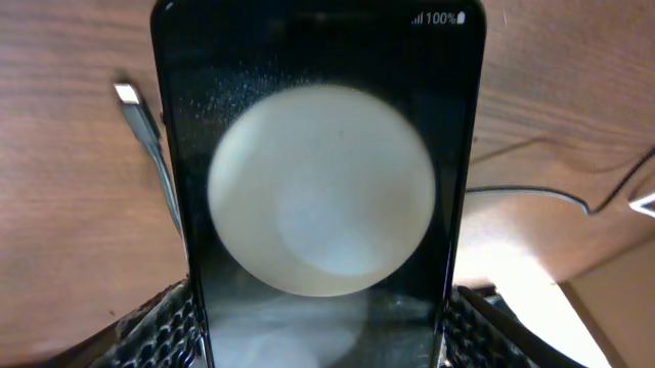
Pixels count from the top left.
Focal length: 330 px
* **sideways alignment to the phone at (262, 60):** Left: 1.3 cm
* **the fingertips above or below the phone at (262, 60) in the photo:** Below
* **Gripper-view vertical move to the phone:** Up
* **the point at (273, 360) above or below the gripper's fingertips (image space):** Below
